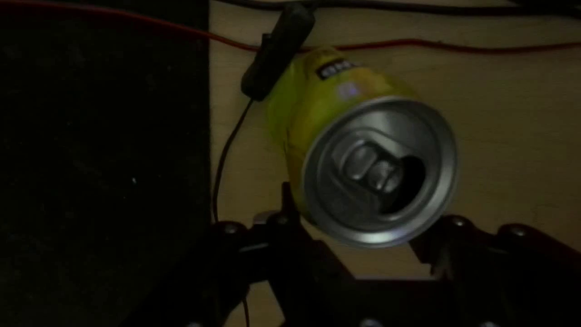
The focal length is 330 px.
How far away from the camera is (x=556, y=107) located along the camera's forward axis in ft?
0.698

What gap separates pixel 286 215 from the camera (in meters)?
0.128

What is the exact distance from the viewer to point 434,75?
209 millimetres

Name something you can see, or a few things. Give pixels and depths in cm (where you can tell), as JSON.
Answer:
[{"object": "dark cord switch", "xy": [278, 52]}, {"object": "red cable", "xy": [399, 44]}, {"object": "mat", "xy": [104, 158], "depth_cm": 25.1}]

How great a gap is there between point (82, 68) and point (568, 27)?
0.300 metres

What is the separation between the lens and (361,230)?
0.120 metres

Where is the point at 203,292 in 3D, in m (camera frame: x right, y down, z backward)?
(-0.023, 0.033, -0.088)

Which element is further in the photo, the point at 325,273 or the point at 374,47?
the point at 374,47

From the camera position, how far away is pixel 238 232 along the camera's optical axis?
0.377ft

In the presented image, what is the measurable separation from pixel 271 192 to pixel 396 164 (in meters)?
0.152

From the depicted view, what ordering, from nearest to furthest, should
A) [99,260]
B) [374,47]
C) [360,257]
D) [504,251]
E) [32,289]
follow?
[504,251], [374,47], [360,257], [99,260], [32,289]

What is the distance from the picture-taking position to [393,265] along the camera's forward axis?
0.278 metres

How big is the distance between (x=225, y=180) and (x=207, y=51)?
9.3cm

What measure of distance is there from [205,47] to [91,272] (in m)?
0.233

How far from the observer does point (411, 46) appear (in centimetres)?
20.3

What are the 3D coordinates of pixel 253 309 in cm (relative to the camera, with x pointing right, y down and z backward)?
(-3.5, 13.5, -31.3)

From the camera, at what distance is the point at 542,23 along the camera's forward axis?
0.192 meters

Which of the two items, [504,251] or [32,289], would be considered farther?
[32,289]
